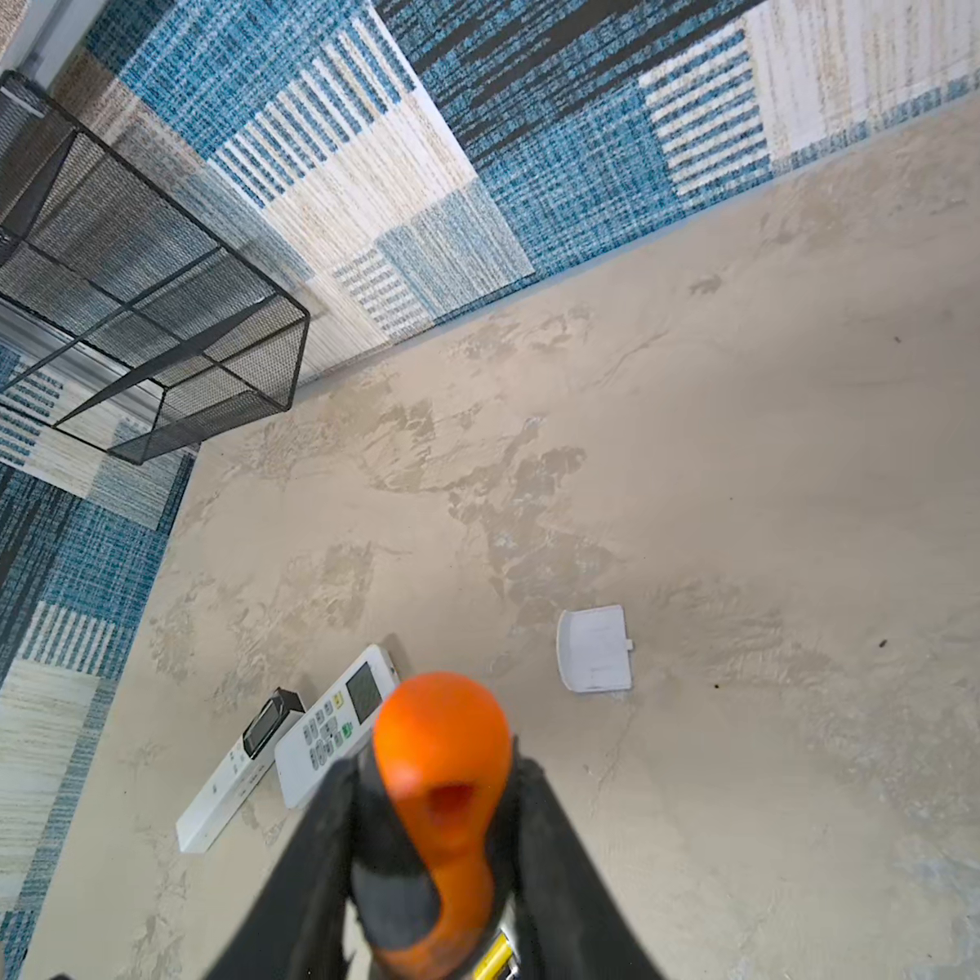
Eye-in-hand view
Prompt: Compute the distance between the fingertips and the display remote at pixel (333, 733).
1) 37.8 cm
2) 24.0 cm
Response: 1

